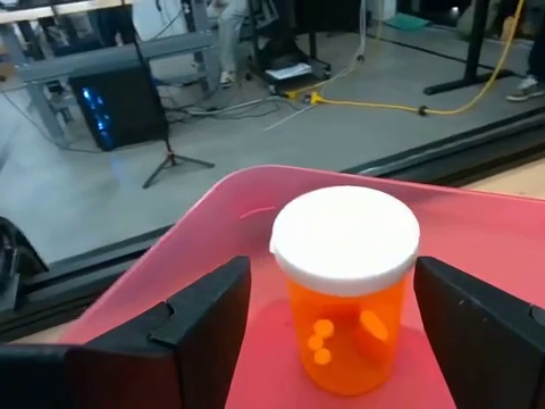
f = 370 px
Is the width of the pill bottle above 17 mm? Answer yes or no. Yes
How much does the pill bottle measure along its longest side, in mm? 72
